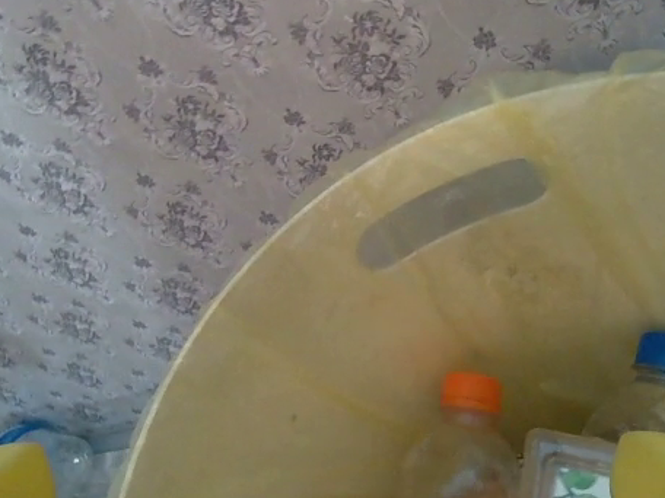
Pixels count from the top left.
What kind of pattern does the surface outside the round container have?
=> A purple-grey floral pattern
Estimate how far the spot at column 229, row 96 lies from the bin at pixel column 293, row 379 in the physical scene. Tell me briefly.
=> Looks like 6.9 inches.
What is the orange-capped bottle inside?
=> A round, yellowish bin
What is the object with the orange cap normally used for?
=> Holding drinks or other liquids
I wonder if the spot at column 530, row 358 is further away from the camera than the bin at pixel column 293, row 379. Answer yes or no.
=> yes
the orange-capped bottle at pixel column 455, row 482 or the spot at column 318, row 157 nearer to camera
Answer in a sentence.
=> The orange-capped bottle at pixel column 455, row 482 is nearer.
